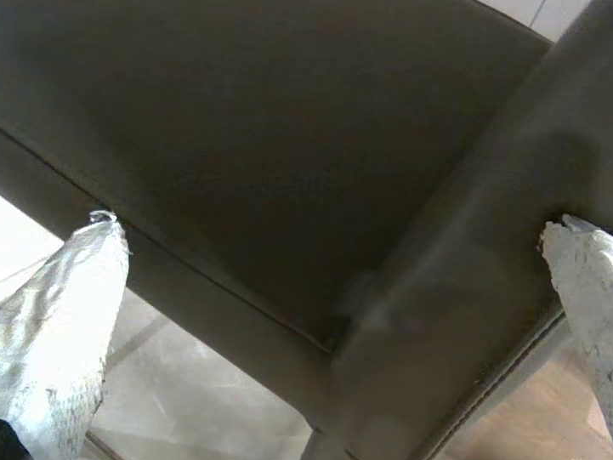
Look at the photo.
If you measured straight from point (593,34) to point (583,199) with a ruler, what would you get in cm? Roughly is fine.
4
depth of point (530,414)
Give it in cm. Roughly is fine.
91
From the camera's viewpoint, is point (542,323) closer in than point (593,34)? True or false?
false
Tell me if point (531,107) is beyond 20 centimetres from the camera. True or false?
false
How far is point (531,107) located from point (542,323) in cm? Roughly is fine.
6
